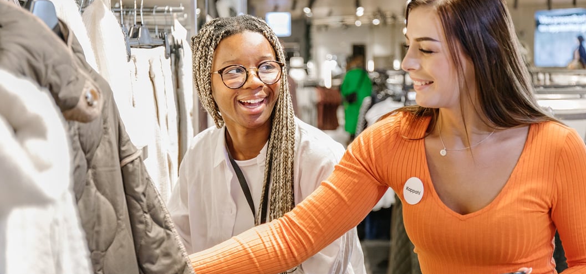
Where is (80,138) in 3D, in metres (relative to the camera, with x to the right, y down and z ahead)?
(-0.30, 0.00, 0.85)

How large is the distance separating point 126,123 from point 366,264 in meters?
3.86

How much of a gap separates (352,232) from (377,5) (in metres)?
11.3

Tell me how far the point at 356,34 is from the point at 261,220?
41.4 feet

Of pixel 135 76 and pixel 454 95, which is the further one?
pixel 135 76

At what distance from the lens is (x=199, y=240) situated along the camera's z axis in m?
1.77

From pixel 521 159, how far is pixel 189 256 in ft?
2.76

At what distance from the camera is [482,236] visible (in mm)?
1429

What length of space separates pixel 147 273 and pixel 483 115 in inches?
36.5

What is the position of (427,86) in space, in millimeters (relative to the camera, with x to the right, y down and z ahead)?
(322, -121, 1443)

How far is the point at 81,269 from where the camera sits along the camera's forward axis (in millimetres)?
756

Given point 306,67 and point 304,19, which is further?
point 304,19

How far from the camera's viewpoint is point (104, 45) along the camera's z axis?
1772mm

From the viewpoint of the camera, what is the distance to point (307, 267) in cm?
164

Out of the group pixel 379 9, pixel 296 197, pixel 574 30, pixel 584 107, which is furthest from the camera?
pixel 379 9

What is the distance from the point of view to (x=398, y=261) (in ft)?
9.87

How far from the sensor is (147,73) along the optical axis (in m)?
2.29

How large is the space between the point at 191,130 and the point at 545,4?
10.9 m

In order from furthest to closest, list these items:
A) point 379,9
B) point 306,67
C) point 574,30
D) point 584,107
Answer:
point 379,9 > point 574,30 > point 306,67 > point 584,107

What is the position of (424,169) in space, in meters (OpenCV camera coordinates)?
(0.34, 0.08, 1.53)

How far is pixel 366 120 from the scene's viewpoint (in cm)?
525

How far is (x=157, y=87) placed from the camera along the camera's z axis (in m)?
2.36

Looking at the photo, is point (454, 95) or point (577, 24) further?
point (577, 24)
